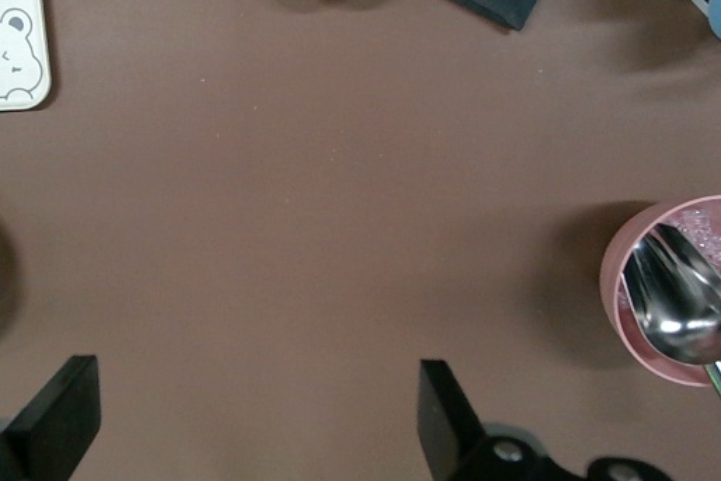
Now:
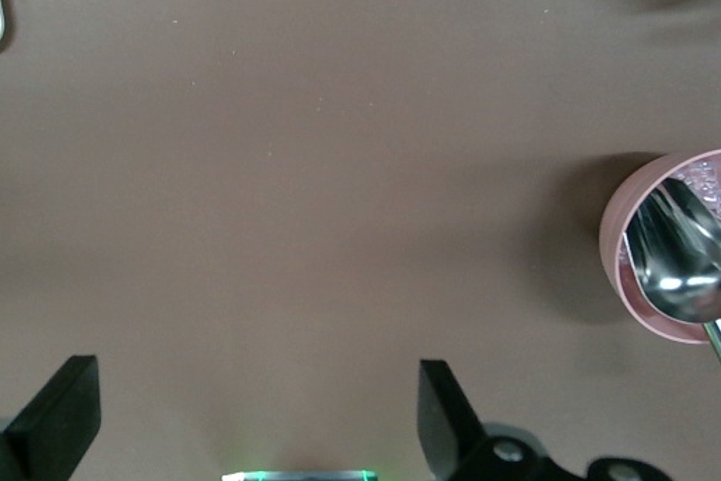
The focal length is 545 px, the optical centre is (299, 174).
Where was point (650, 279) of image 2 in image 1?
[650, 323]
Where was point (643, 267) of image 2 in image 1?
[643, 311]
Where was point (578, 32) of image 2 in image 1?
[571, 90]
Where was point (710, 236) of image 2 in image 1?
[706, 281]
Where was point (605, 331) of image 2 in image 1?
[612, 376]
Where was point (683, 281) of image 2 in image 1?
[683, 324]
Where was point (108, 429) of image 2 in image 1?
[126, 468]
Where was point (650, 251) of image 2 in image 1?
[649, 296]
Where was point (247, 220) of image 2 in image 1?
[265, 263]
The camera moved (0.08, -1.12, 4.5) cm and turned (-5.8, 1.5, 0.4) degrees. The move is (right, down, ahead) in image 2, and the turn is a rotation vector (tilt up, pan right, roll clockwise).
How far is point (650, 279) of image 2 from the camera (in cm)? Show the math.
Match in image 1: (650, 323)
Lens distortion: small
Without the rotation = (650, 323) rotated by (5.8, -1.5, -0.4) degrees = (624, 261)
Shift in x = 624 − 650 = -26 px
Pixels from centre = 624 − 299 = 325 px
Depth = (focal length × move right − pixels from centre × move ahead) / shift = (545 × 0.08 − 325 × 4.5) / (-26) = (43.6 − 1462.5) / (-26) = -1418.9 / (-26) = 54.6 cm
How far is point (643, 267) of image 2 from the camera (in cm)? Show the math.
Match in image 1: (643, 311)
Lens distortion: small
Without the rotation = (643, 311) rotated by (5.8, -1.5, -0.4) degrees = (618, 250)
Shift in x = 618 − 643 = -25 px
Pixels from centre = 618 − 299 = 319 px
Depth = (focal length × move right − pixels from centre × move ahead) / shift = (545 × 0.08 − 319 × 4.5) / (-25) = (43.6 − 1435.5) / (-25) = -1391.9 / (-25) = 55.7 cm
